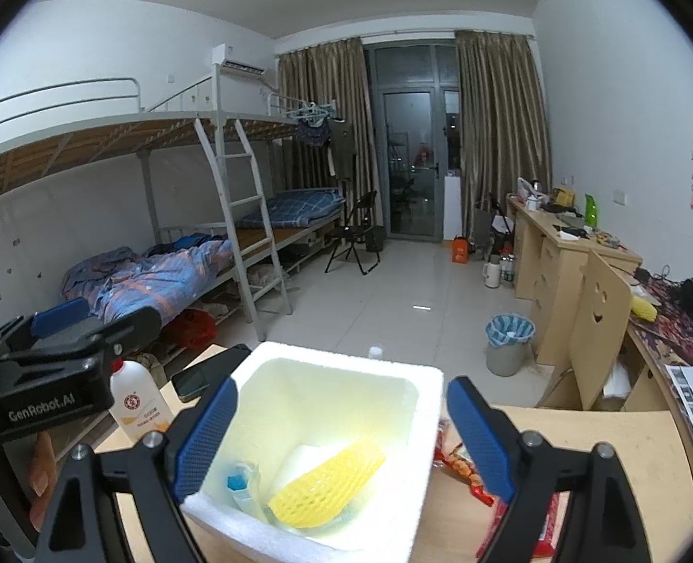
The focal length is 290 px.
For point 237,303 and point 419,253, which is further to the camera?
point 419,253

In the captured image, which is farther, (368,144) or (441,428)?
(368,144)

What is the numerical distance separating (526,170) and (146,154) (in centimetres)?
381.5

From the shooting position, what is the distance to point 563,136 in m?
2.002

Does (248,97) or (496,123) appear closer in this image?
(496,123)

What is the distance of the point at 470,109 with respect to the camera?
2.701 metres

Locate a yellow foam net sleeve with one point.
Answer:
(326,482)

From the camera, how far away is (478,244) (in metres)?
2.802

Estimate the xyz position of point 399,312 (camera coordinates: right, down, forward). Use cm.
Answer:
(38.5, 22.0, 209.8)

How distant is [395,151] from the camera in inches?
132.64

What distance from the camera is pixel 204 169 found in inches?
101.08

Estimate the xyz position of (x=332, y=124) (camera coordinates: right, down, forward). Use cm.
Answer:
(-14.0, -167.5, 280.9)

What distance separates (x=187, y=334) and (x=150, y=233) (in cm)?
115.7

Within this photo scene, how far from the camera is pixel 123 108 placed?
1593mm

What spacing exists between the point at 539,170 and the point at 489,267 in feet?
4.809

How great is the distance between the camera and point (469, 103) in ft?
8.775

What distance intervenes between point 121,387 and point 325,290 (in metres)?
2.249

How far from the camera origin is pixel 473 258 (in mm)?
3037

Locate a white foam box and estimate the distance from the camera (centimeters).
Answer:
[389,537], 10.6 centimeters
